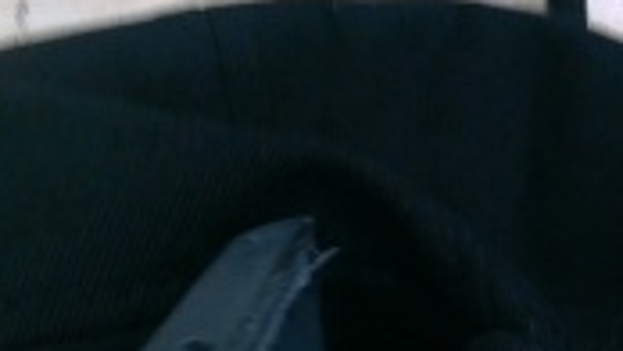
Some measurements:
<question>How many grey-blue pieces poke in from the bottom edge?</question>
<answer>There is one grey-blue piece.</answer>
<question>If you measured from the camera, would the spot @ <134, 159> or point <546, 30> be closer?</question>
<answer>The spot @ <134, 159></answer>
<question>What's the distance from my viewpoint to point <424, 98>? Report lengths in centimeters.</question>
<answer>17.0 centimetres</answer>
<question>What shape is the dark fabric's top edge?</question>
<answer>A gentle upward curve</answer>
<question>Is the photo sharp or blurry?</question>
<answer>The photo is blurry and mostly dark.</answer>
